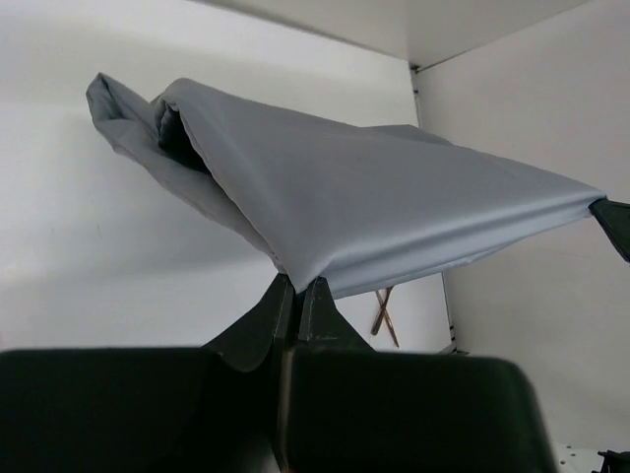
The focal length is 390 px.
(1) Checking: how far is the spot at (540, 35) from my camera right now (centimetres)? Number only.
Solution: 79.2
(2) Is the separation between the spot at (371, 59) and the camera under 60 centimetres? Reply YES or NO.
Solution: NO.
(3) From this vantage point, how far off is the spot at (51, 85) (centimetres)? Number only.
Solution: 42.9
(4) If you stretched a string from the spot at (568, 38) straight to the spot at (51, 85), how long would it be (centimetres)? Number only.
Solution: 89.4
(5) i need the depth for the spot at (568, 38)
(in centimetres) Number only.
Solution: 76.0
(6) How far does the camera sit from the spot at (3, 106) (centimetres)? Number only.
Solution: 39.9
